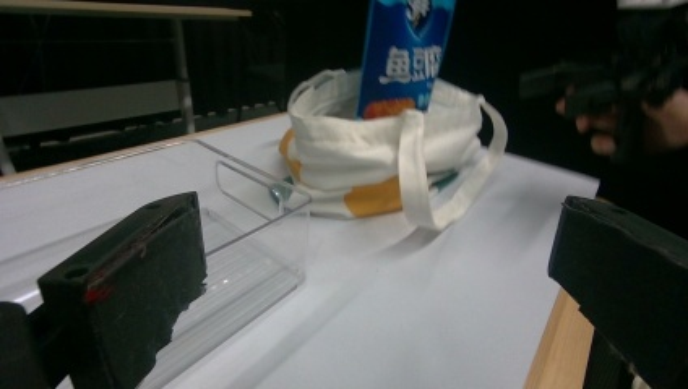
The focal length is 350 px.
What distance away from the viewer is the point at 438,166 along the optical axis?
39.3cm

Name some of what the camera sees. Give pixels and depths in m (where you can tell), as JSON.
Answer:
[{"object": "tote", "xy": [382, 154], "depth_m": 0.336}, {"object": "snack bag", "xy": [406, 57], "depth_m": 0.397}, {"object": "tray", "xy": [244, 235]}]

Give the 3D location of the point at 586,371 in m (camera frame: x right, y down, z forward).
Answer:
(0.177, 0.130, 0.255)

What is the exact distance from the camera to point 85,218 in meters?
0.35

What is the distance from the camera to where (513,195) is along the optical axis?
17.57 inches

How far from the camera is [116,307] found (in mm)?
63

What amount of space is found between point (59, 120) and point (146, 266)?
1811 mm

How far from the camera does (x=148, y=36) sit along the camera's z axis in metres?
1.66

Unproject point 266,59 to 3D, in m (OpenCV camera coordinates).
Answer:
(-0.573, -1.009, 2.606)

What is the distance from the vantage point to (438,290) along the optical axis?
29.4cm

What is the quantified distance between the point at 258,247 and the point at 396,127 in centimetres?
17.4

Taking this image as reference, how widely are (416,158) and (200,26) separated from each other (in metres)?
2.33

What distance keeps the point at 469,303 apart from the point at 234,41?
2519 mm

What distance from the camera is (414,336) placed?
25.3 centimetres

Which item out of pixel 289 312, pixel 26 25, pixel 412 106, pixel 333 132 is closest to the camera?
pixel 289 312

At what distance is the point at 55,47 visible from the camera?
1421mm

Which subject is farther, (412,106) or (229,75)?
(229,75)

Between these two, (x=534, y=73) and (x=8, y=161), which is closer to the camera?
(x=534, y=73)
